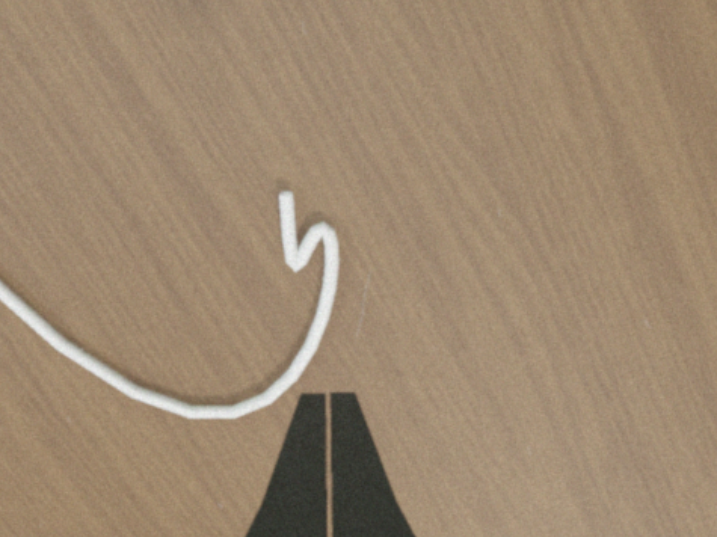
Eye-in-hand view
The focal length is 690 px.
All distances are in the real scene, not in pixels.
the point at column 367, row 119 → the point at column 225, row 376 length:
92 mm.
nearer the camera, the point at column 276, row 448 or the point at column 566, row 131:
The point at column 566, row 131.
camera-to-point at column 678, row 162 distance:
192 mm.
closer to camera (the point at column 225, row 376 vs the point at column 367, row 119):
The point at column 367, row 119.
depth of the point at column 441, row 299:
208 mm.
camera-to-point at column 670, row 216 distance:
199 mm.
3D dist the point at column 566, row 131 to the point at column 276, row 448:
133 mm.
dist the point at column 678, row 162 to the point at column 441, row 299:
75 mm.
